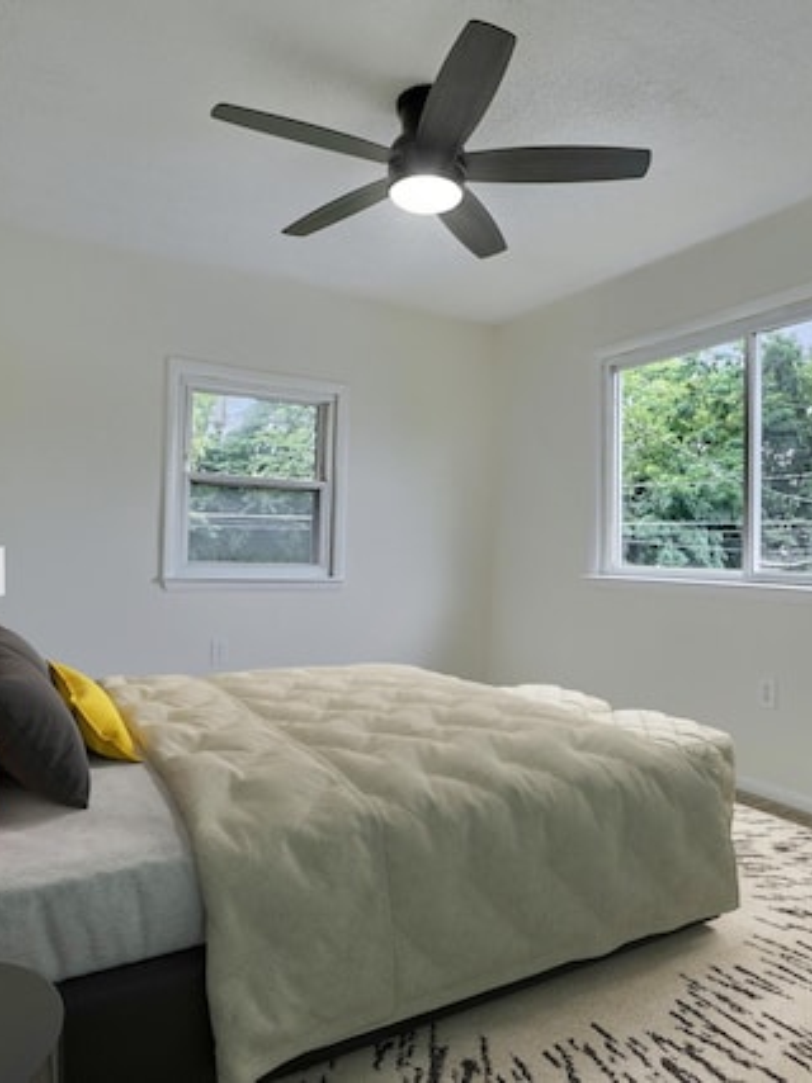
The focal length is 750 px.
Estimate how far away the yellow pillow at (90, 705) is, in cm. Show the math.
Edge pixels: (64, 664), (122, 761)
Physical span ≈ 28.4 cm
Span in pixels = √((122 - 64)² + (761 - 664)²) = 113 px
Depth = focal length · physical span / span in pixels = 750 · 28.4 / 113 = 188.5 cm
